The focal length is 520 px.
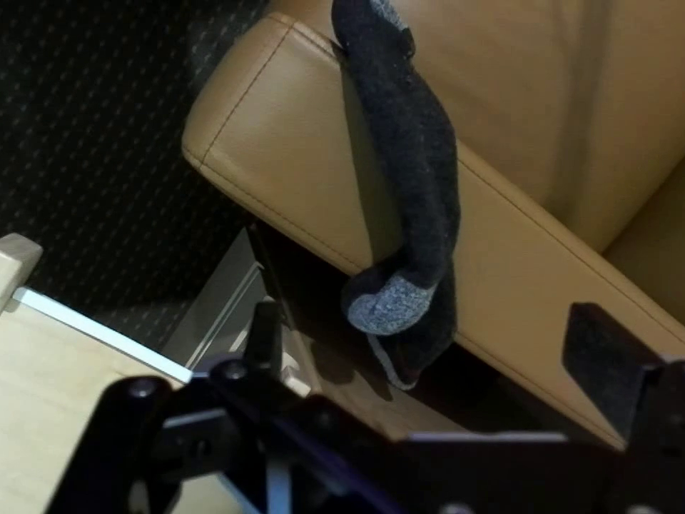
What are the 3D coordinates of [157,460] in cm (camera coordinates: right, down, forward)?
(-3.4, 3.8, 9.6)

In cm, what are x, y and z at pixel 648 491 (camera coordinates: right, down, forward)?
(4.2, 3.3, 7.4)

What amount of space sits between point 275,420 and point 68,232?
1040 mm

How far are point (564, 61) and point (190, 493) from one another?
51.3cm

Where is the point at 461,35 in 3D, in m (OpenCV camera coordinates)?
(0.112, -0.210, 0.501)

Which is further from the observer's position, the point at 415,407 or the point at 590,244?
the point at 590,244

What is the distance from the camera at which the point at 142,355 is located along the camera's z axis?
0.316 meters

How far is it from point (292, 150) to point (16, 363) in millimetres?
204

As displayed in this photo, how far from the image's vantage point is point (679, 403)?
0.325 ft

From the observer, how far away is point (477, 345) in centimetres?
36.8

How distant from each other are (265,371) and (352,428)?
0.035 m

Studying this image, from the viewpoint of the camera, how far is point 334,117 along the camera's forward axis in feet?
1.036

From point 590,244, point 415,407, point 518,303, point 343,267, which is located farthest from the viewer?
point 590,244

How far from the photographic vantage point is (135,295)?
1044 millimetres

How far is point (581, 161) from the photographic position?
0.581 metres

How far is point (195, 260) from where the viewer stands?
105.4cm

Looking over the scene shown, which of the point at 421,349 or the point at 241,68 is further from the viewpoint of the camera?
the point at 421,349

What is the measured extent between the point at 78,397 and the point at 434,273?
8.93 inches

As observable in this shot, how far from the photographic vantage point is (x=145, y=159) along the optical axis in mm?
994

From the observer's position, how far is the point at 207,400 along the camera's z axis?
111mm

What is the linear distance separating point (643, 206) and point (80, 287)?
38.12 inches

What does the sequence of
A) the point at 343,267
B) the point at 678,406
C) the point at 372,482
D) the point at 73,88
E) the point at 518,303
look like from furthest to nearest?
the point at 73,88 → the point at 518,303 → the point at 343,267 → the point at 678,406 → the point at 372,482

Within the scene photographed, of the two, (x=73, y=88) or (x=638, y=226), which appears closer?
(x=638, y=226)
